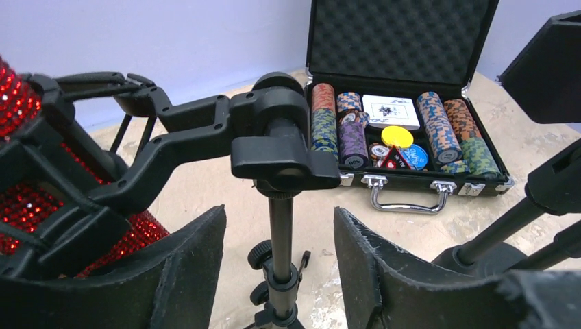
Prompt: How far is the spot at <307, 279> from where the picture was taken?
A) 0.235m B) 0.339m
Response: B

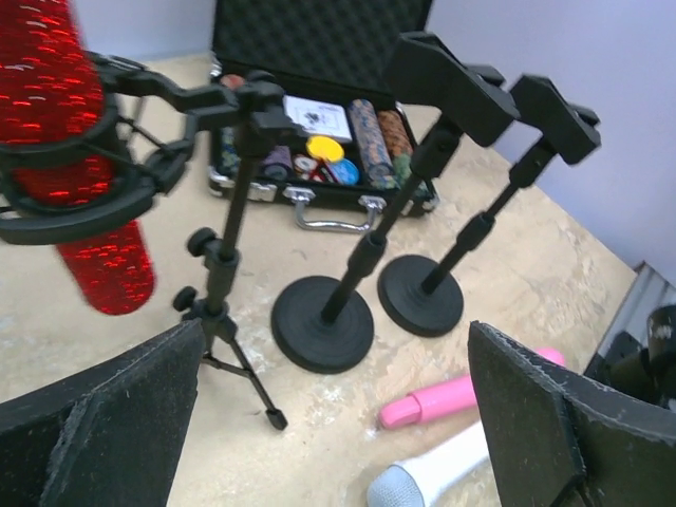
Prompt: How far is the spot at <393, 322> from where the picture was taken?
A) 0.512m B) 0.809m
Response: A

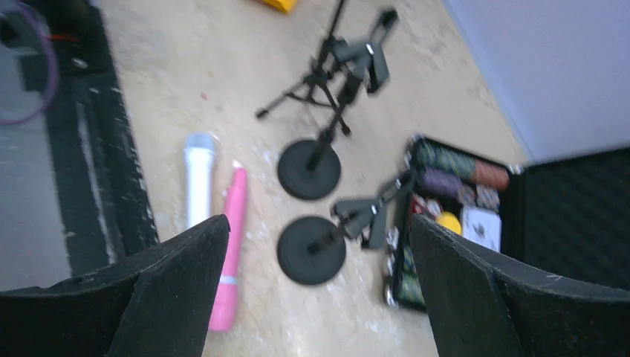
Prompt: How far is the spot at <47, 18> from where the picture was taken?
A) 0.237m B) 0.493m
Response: B

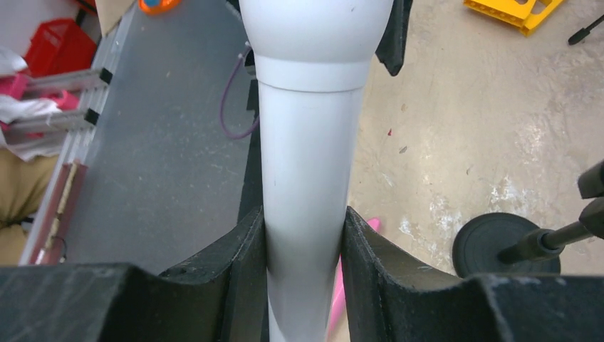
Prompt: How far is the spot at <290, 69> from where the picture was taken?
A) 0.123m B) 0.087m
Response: B

